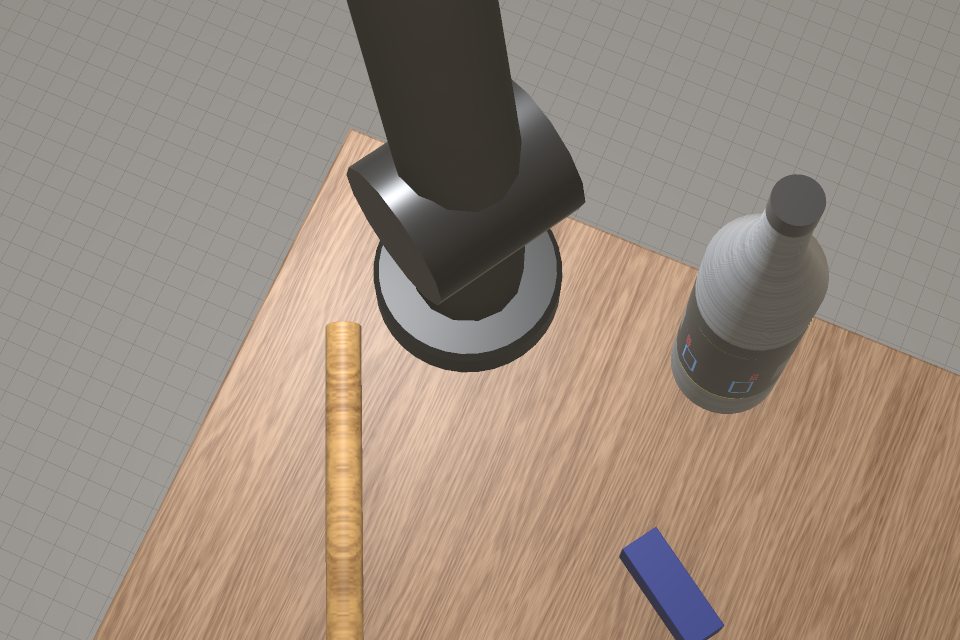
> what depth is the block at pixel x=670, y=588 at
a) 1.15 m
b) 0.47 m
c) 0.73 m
a) 1.15 m
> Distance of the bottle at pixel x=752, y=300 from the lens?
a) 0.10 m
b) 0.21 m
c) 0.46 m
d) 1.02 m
d) 1.02 m
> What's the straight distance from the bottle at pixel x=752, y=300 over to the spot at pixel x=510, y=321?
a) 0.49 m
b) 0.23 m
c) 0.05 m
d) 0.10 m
b) 0.23 m
